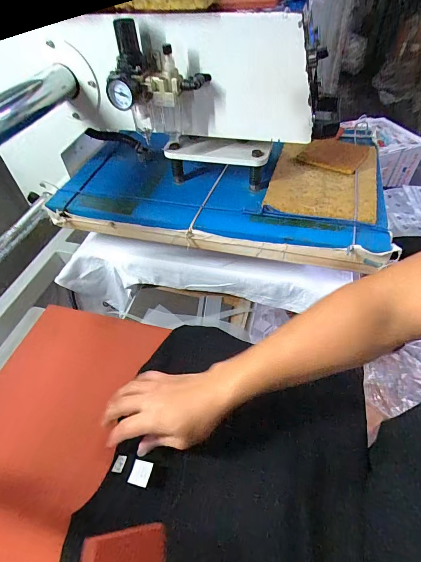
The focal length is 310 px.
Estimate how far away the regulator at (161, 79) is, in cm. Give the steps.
Endpoints: (113, 20), (208, 84)
Real size ≈ 16.7 cm
Size in pixels = sqrt((208 - 113)^2 + (84 - 20)^2) = 115 px
Distance = focal length * real size / size in pixels = 310 * 16.7 / 115 = 45.0 cm
